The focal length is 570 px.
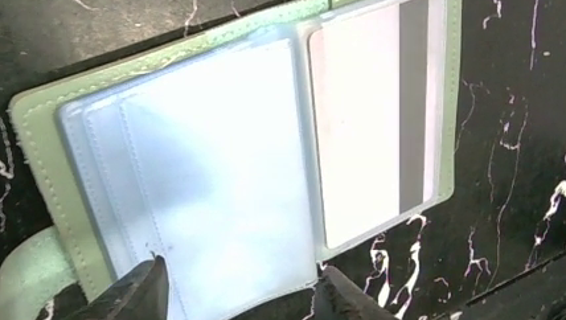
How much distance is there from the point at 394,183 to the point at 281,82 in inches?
2.82

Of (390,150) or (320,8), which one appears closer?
(320,8)

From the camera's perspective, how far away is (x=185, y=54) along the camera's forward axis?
163 millimetres

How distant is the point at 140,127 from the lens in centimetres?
15.9

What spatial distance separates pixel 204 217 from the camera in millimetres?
185

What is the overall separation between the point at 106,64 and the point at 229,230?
7.0cm

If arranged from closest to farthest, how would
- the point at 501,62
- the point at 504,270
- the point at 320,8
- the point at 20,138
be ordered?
the point at 20,138 → the point at 320,8 → the point at 501,62 → the point at 504,270

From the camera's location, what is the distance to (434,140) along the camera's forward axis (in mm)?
230

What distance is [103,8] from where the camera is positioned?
0.15 metres

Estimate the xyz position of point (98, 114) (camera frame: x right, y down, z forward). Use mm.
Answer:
(-49, -12, 150)

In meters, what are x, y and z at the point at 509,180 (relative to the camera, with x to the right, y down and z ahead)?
(0.113, 0.011, 0.293)

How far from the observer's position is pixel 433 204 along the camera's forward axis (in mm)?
247

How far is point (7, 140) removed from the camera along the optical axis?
148 mm

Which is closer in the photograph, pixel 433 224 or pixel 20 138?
pixel 20 138

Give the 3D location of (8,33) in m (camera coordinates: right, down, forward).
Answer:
(-0.068, -0.031, 0.140)

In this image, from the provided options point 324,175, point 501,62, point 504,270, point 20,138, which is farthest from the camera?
point 504,270

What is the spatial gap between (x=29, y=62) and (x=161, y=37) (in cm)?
3.7

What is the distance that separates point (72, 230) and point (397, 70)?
0.12 meters

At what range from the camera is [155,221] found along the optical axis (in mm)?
175

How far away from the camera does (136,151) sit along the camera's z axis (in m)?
0.16

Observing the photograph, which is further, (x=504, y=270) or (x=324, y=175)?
(x=504, y=270)

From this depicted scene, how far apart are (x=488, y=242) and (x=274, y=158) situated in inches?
6.51

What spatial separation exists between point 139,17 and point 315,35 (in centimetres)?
5.5
